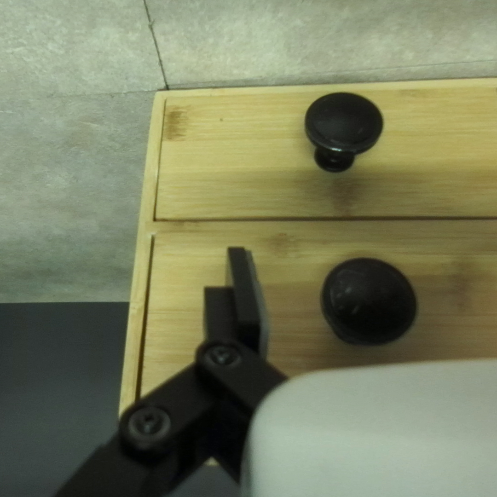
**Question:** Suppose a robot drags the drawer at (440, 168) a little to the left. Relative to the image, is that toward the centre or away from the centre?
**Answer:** Toward the centre

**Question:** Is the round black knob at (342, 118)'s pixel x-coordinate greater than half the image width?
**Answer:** Yes

